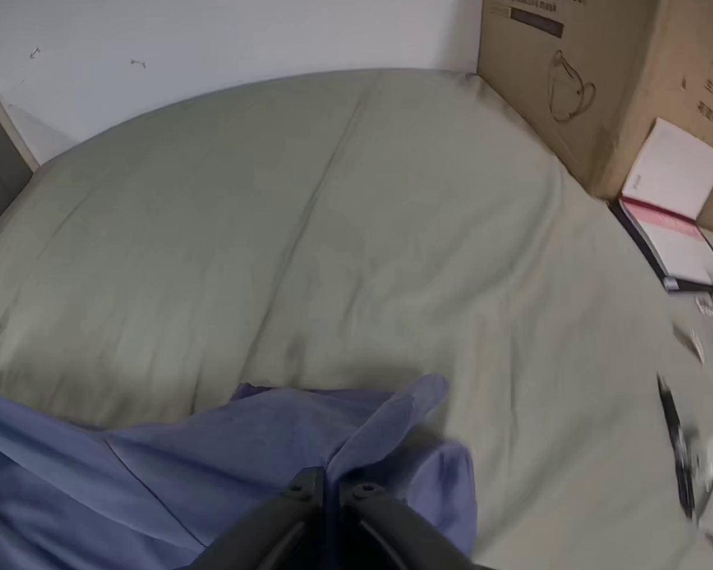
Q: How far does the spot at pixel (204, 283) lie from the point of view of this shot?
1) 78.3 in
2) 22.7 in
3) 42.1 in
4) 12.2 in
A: 4
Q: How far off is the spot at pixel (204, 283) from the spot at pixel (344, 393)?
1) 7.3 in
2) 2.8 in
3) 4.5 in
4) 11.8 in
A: 1
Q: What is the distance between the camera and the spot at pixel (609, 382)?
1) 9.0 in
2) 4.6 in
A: 1
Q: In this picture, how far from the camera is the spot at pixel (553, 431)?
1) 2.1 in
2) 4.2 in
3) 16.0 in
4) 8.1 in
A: 4
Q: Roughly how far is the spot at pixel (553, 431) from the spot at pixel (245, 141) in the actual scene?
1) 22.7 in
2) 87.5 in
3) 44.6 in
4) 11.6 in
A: 1
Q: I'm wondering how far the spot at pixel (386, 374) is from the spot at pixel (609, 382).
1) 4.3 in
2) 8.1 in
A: 2
